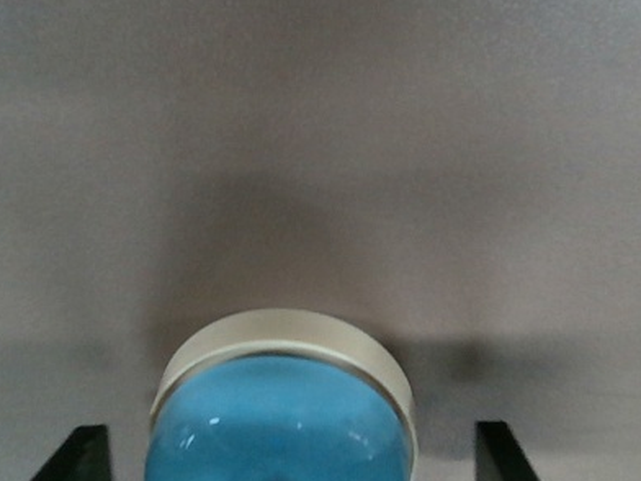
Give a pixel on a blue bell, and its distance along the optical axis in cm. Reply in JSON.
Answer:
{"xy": [278, 472], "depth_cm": 12.5}

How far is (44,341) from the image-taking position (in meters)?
0.15

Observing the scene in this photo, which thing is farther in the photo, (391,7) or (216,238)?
(216,238)

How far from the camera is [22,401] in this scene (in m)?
0.16

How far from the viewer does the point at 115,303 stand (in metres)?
0.15

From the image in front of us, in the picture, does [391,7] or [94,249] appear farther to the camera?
[94,249]

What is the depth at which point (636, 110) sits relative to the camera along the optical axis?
12.3 centimetres

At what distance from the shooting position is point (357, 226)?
13.7cm

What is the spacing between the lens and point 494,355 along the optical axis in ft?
0.49

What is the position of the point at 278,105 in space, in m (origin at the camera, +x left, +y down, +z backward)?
(0.008, -0.027, -0.127)

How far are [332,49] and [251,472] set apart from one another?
0.08 meters

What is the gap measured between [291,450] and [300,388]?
0.039ft

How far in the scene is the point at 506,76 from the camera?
122 mm

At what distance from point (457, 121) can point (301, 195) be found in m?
0.04

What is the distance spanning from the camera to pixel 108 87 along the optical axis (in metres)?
0.13

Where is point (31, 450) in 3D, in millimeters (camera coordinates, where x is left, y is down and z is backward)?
(75, 54, -168)

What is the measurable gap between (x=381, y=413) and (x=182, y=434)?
0.04 meters

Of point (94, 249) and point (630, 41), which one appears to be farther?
point (94, 249)
